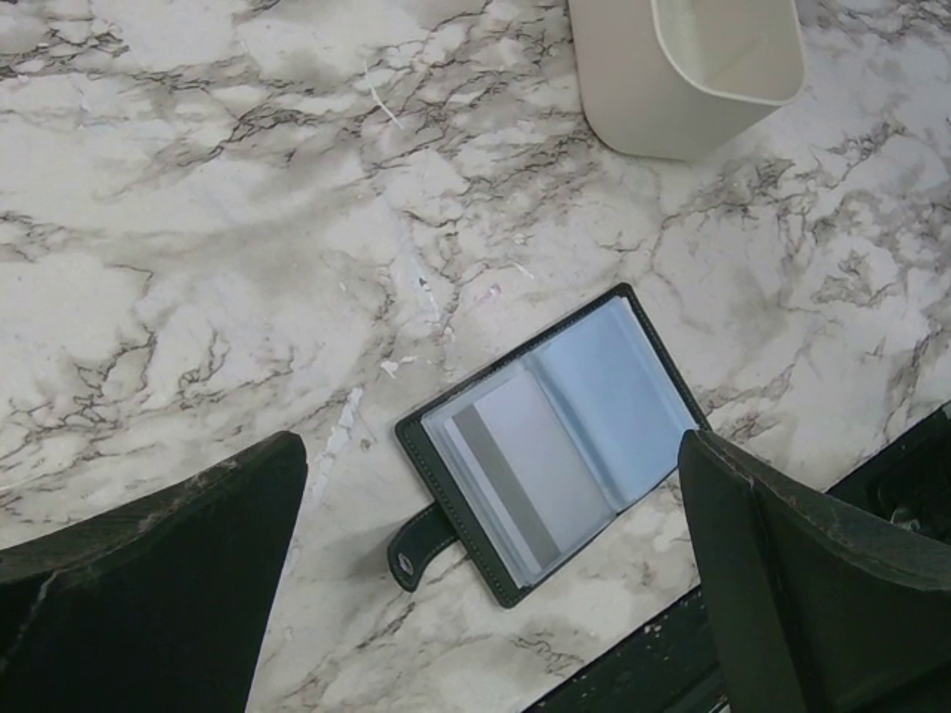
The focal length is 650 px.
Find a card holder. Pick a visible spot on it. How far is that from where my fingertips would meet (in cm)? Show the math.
Where the fingertips would meet: pixel (494, 446), depth: about 14.9 cm
Card holder: pixel (540, 446), depth: about 31.9 cm
Ahead = object depth - fingertip depth = 31.9 - 14.9 = 17.0 cm
Right of the fingertips: about 1.4 cm
Down from the fingertips: about 2.2 cm
Straight-line distance = sqrt(ahead^2 + right^2 + down^2) = sqrt(17.0^2 + 1.4^2 + 2.2^2) = 17.2 cm
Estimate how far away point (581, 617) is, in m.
0.326
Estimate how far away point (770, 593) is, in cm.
10.0
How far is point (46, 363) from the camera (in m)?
0.249
